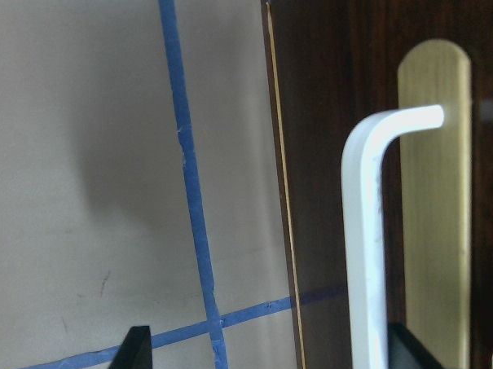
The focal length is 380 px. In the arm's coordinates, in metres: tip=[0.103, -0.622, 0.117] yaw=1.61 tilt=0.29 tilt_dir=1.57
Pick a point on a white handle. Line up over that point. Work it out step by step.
White handle: at (368, 140)
Going straight down, the gripper lands at: (203, 256)
Offset right in the image ≈ 0.025 m
Offset up in the image ≈ 0.079 m
Image right, in the arm's axes = (cos(yaw), sin(yaw)) = (cos(1.61), sin(1.61)) = (-0.039, 0.999)
Image up, in the arm's axes = (-sin(yaw), cos(yaw)) = (-0.999, -0.039)
Move = offset right × image right + offset up × image up = 0.025 × (-0.039, 0.999) + 0.079 × (-0.999, -0.039) = (-0.080, 0.022) m
New position = tip + move = (0.103, -0.622) + (-0.080, 0.022) = (0.023, -0.600) m
Length of the move = √((-0.080)² + 0.022²) = 0.083 m
Lined up to begin with (within 0.02 m)? 0.083 ≥ 0.02, so no
